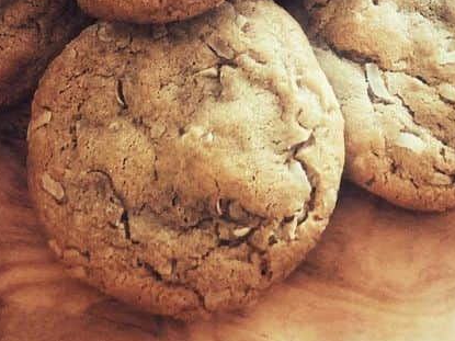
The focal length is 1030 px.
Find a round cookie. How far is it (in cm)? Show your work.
Pixel: (186, 156)
Opposite edges: (50, 239), (321, 74)
Apparent span = sqrt((321 - 50)^2 + (239 - 74)^2) = 317 px
True span: about 7.2 cm
Distance = focal length * true span / apparent span = 1030 * 7.2 / 317 = 23.4 cm
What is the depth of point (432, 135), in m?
0.246
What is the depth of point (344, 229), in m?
0.248
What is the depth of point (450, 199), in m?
0.243
